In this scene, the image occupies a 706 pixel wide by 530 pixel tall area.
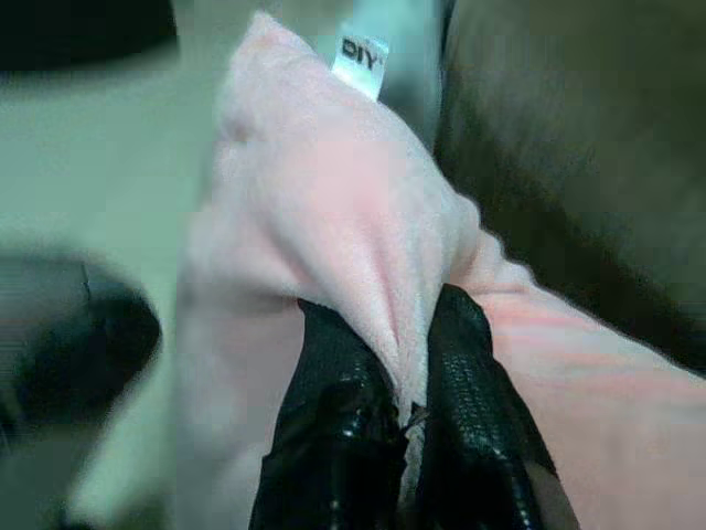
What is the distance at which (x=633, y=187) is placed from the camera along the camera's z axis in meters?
0.20

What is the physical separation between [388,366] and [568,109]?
0.22 meters

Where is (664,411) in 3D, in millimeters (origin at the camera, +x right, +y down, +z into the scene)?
(60, 29, 86)

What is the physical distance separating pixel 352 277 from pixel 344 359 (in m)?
0.01

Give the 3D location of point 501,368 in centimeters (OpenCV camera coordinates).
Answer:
(2.2, 1.6, 6.7)

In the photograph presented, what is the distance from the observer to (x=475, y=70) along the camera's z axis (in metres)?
0.31

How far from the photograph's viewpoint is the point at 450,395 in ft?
0.20

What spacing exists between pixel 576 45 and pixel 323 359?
0.27 metres

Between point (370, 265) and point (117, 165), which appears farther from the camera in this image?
point (117, 165)

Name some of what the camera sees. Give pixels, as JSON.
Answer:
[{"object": "small white label", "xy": [362, 53]}]

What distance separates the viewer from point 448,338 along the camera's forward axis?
6.6 centimetres

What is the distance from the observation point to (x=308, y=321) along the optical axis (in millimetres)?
75

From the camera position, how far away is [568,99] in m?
0.24

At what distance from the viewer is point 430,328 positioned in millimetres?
68

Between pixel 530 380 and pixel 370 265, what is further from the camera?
pixel 530 380

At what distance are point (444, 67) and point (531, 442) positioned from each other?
0.35 metres

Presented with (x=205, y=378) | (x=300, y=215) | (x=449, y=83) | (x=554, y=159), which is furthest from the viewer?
(x=449, y=83)

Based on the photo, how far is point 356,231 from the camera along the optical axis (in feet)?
0.24
